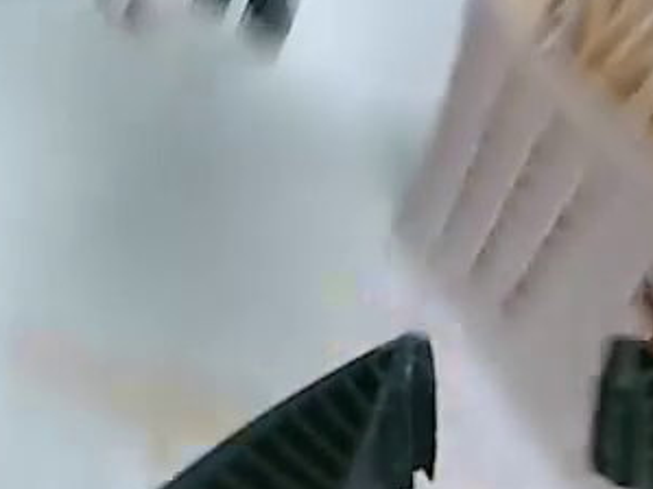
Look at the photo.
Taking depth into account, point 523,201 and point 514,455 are 10.2 centimeters apart.
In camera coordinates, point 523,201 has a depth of 25.5 centimeters.
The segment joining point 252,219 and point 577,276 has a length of 13.6 centimeters.
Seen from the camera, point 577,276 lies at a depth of 24.7 centimeters.
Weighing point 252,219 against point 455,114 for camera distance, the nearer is point 455,114.
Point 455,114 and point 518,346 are 8.6 centimeters apart.
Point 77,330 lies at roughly 32.8 centimeters from the camera.
